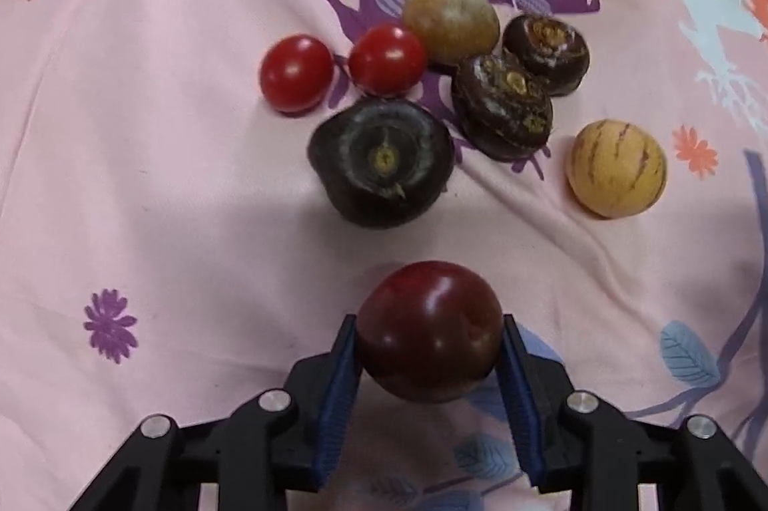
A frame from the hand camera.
Compared with the round tan fruit near column 450, row 22, does the dark red plum have more room between it and the photo's top edge?
Answer:
yes
In a camera frame with z pointing forward, is the z-offset from the round tan fruit near column 450, row 22 to the dark red plum positive or negative?
Answer:
negative
Seen through the front of a slide of this image, which side holds the pink cloth near column 93, row 170, left or right?
Answer:
left
